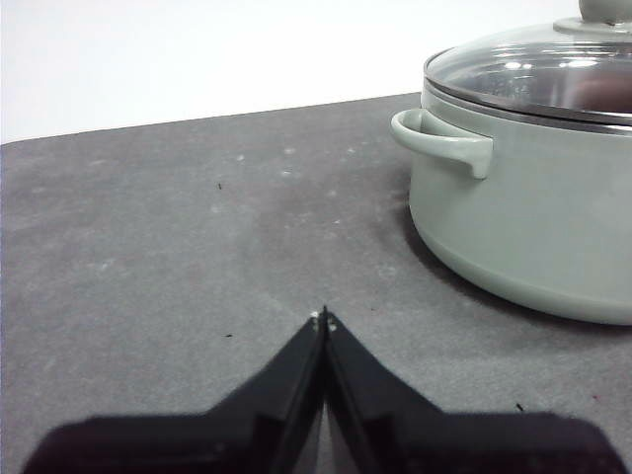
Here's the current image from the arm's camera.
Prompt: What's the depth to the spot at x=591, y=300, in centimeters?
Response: 25.9 centimeters.

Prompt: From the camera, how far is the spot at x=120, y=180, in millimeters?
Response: 528 millimeters.

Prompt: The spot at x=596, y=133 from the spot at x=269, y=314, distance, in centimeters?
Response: 22.2 centimeters.

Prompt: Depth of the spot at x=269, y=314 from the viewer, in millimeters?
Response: 315 millimeters.

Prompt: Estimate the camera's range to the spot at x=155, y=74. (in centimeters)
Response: 67.8 centimeters.

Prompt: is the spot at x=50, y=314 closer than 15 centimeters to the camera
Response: No.

